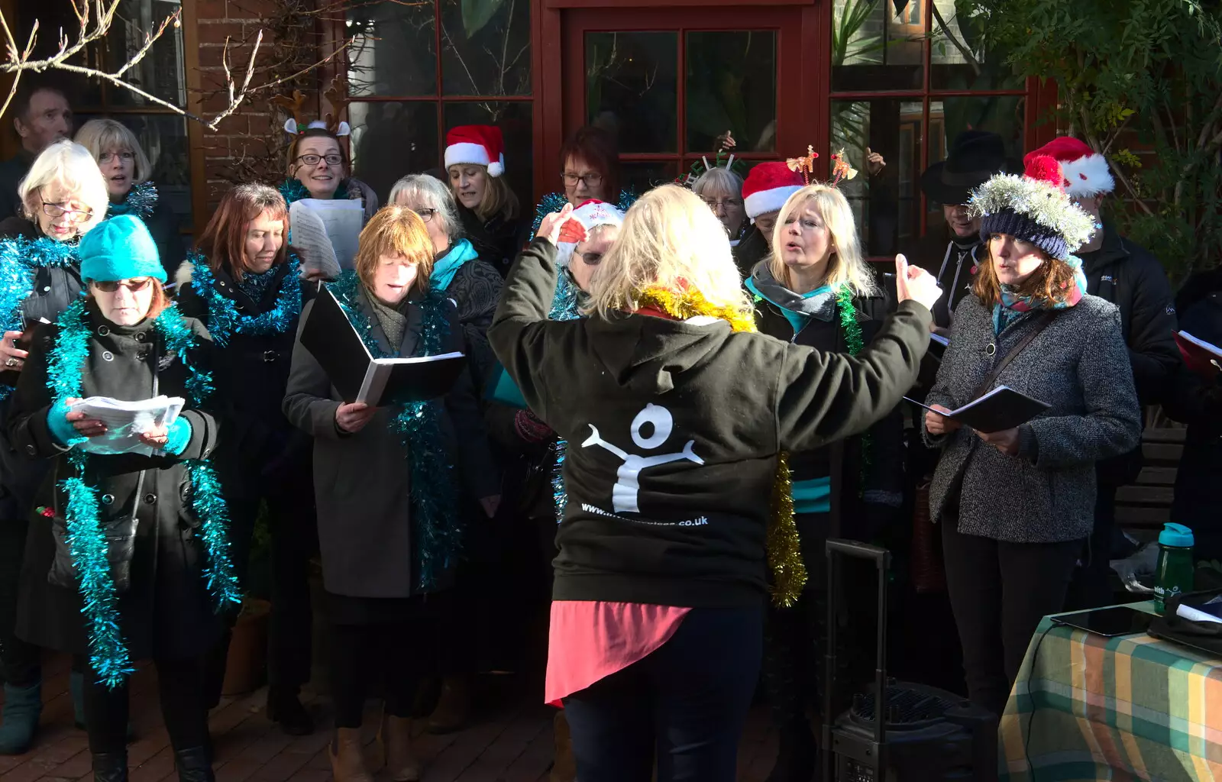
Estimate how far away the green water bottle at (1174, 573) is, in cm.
343.6
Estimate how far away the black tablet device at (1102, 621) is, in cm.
315.6
